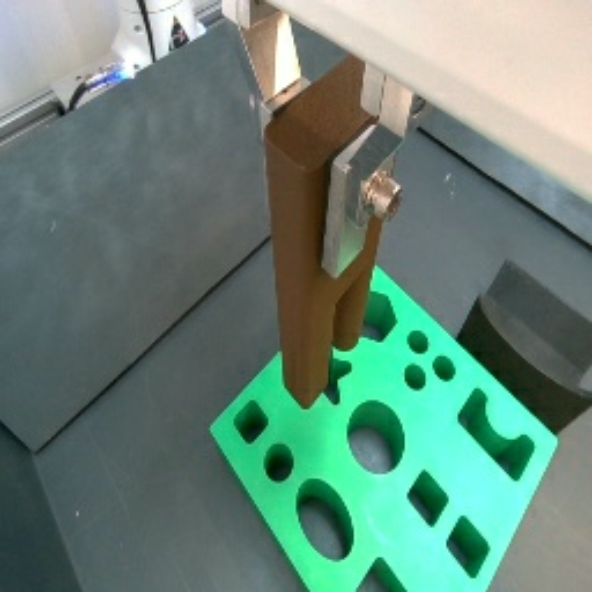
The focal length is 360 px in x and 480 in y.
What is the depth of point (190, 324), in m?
0.453
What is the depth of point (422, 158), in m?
0.584
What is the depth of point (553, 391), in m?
0.351
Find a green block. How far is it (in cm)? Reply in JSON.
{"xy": [468, 461], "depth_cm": 32.0}
